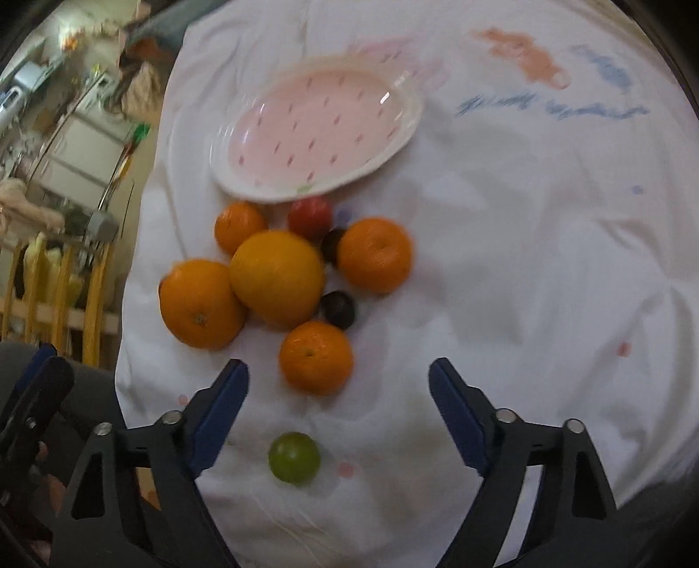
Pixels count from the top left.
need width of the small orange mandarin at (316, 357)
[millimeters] roughly 41 millimetres
